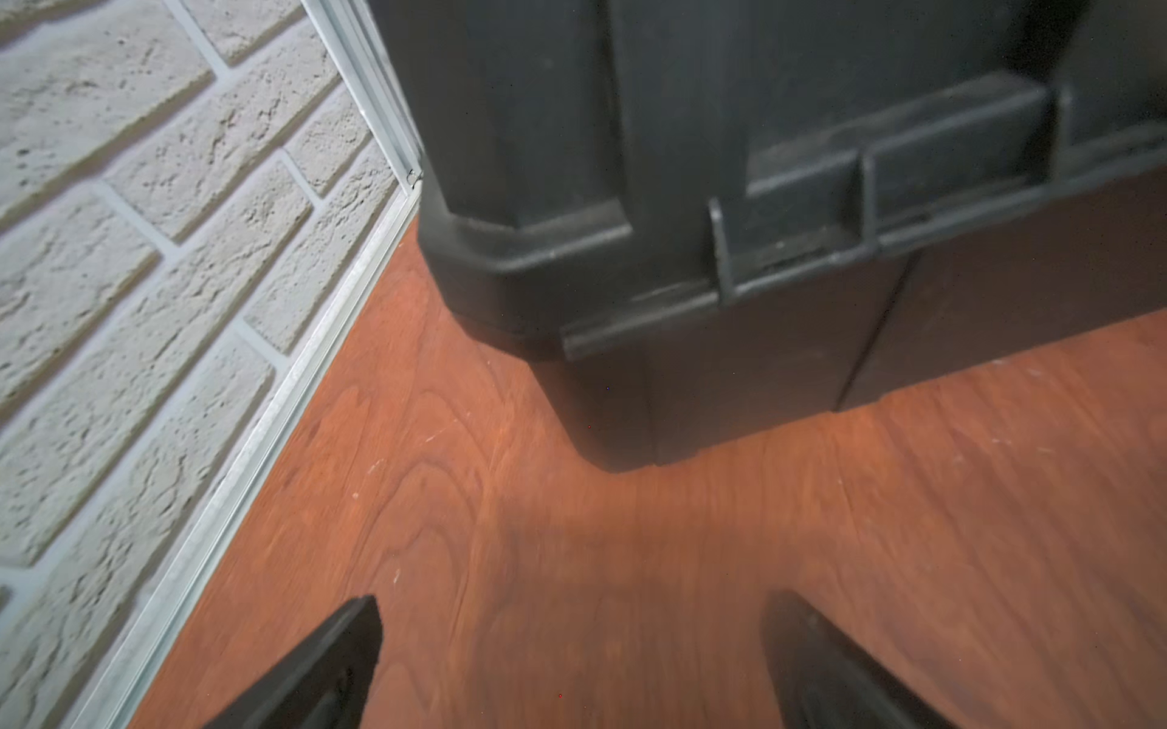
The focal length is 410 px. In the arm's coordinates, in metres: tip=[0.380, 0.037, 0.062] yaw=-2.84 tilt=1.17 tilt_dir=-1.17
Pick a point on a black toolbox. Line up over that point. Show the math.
Black toolbox: pixel (694, 189)
Where the gripper would land: (611, 647)
Offset right in the picture ≈ 0.036 m
Offset up in the picture ≈ 0.048 m
Picture right, in the arm's axes = (cos(yaw), sin(yaw)) = (cos(-2.84), sin(-2.84)) = (-0.955, -0.297)
Picture up, in the arm's axes = (-sin(yaw), cos(yaw)) = (0.297, -0.955)
Move = offset right × picture right + offset up × picture up = 0.036 × (-0.955, -0.297) + 0.048 × (0.297, -0.955) = (-0.020, -0.057) m
Target = tip + move = (0.380, 0.037) + (-0.020, -0.057) = (0.360, -0.020) m
Distance to move = √((-0.020)² + (-0.057)²) = 0.060 m
Already lined up (within 0.02 m)? 0.060 ≥ 0.02, so no
